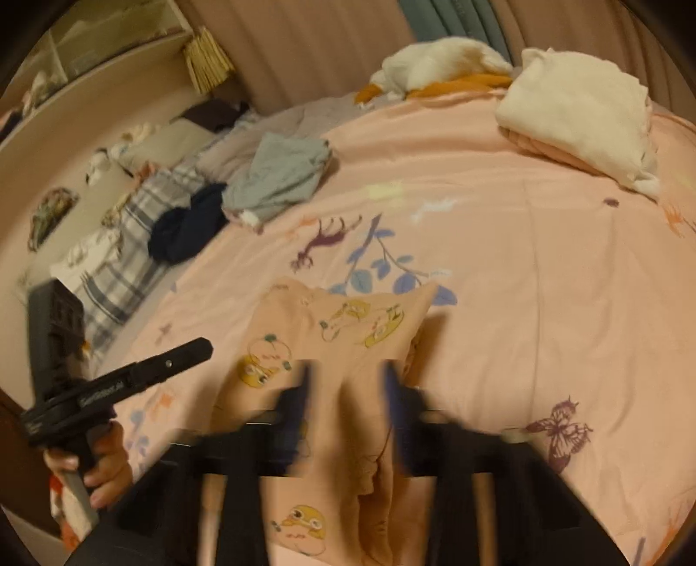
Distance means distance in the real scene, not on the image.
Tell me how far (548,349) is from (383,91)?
1090 mm

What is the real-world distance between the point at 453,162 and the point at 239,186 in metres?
0.501

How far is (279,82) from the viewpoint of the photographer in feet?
3.711

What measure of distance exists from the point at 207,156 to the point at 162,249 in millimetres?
380

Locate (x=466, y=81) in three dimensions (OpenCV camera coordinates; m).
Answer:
(0.259, -0.466, 0.393)

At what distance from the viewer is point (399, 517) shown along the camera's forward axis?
5.06 inches

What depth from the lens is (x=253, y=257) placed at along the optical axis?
45.7cm

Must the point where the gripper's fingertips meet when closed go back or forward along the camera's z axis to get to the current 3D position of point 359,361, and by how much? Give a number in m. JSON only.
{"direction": "forward", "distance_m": 0.056}

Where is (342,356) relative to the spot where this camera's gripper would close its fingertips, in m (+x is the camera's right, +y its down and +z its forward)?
(-0.003, 0.008, 0.068)

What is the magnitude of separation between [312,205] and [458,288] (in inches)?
13.41

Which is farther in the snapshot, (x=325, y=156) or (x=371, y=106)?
(x=371, y=106)

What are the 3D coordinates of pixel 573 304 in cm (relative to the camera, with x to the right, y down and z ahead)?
(19.2, 0.5, 16.6)

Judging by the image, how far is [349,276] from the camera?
0.312 meters

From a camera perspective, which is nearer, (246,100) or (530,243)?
(530,243)

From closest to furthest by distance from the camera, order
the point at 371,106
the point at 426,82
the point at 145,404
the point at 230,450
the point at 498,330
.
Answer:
the point at 230,450
the point at 498,330
the point at 145,404
the point at 426,82
the point at 371,106

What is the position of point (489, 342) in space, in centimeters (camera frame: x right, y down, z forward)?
(11.2, 3.5, 18.6)

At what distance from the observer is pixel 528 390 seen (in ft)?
0.485

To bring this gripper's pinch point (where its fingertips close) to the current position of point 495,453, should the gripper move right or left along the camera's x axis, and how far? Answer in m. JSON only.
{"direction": "right", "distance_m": 0.042}

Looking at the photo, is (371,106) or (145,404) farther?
(371,106)

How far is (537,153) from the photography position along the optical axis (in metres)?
0.312

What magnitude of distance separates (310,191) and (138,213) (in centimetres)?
63.1

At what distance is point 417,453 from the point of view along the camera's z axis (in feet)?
0.231

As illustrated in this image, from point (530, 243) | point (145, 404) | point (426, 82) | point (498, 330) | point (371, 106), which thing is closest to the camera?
point (498, 330)

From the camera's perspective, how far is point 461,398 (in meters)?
0.169

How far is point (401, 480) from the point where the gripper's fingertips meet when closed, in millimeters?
94

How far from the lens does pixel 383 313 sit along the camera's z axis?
207 mm

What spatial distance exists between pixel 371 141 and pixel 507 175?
299 mm
